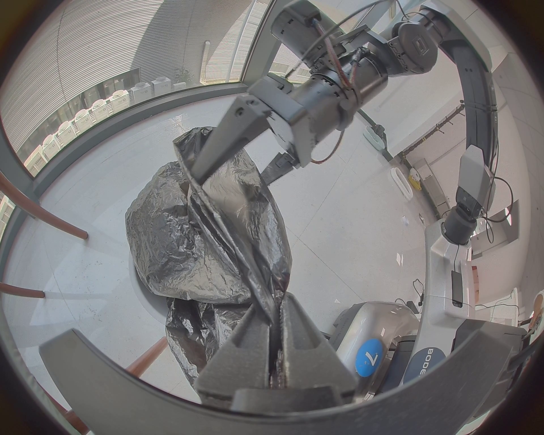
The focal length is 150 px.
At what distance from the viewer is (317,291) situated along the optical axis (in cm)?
52.3

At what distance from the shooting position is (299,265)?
0.538 metres

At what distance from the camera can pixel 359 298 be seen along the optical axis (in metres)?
0.588

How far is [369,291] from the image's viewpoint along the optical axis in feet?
2.062

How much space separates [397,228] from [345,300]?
915 millimetres

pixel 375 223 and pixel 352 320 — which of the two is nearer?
pixel 352 320

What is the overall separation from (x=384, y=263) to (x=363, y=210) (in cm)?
36.7

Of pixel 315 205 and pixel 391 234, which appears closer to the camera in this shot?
pixel 315 205

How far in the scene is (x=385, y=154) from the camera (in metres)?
1.636

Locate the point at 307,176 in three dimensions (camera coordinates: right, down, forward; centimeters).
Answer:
(19.3, -22.4, 75.7)

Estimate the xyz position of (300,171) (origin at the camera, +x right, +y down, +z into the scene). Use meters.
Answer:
(0.154, -0.250, 0.754)

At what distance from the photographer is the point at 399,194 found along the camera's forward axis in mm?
1358

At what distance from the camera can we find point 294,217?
61.6 cm

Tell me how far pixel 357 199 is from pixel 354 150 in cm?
65.8

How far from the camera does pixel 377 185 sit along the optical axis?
3.664ft

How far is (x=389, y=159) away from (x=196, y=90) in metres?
2.315

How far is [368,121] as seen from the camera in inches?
86.52

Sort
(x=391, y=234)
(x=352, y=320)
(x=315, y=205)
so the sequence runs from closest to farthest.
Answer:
1. (x=352, y=320)
2. (x=315, y=205)
3. (x=391, y=234)

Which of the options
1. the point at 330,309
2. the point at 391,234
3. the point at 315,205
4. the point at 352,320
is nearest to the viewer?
the point at 352,320

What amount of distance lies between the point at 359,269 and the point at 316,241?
299 millimetres

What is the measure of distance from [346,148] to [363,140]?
69.7 cm

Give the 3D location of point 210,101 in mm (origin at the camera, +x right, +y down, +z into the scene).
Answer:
(-382, -727, 724)
